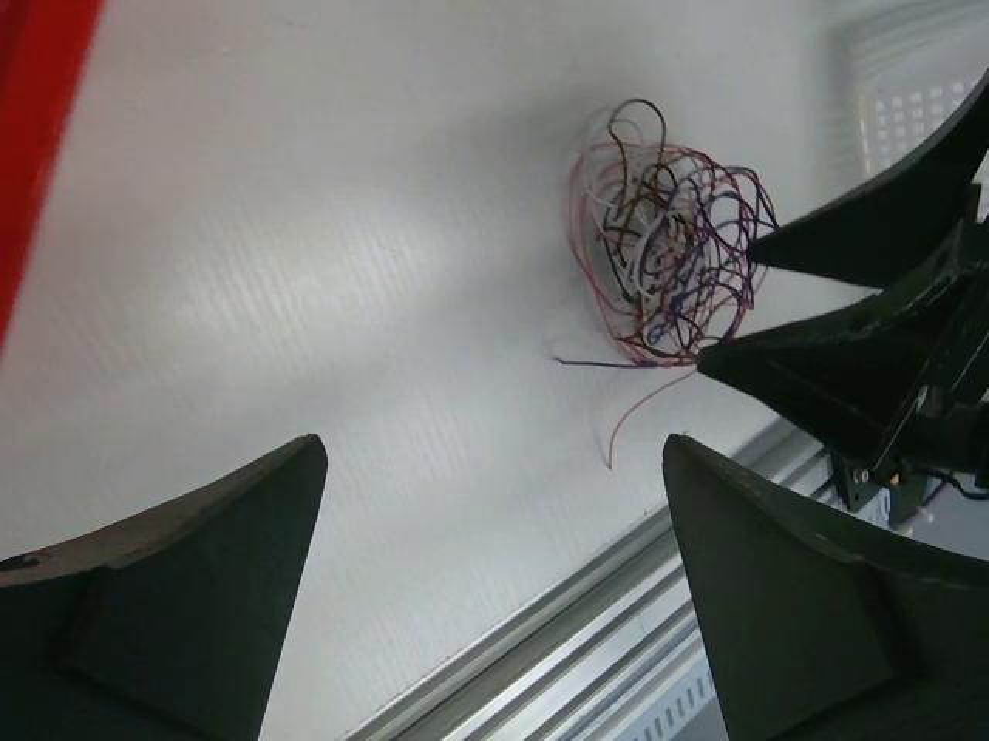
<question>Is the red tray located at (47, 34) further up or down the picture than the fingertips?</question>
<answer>up</answer>
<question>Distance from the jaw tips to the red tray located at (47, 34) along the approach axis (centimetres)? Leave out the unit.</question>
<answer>9.6</answer>
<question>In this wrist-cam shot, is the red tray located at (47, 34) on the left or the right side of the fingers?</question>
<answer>left</answer>
